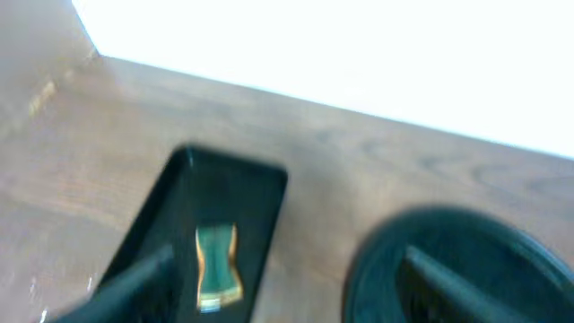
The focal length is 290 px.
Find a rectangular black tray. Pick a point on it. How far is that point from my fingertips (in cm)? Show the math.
Where the fingertips would meet: pixel (286, 265), depth ≈ 9.5 cm
Rectangular black tray: pixel (216, 187), depth ≈ 46.8 cm
Forward = object depth - fingertip depth = 46.8 - 9.5 = 37.3 cm
Right of the fingertips ≈ -11.6 cm
Down from the fingertips ≈ 0.8 cm
Total distance = √(forward² + right² + down²) = √(37.3² + (-11.6)² + 0.8²) = 39.1 cm
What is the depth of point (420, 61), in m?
0.470
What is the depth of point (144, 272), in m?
0.083
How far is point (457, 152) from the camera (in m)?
0.548
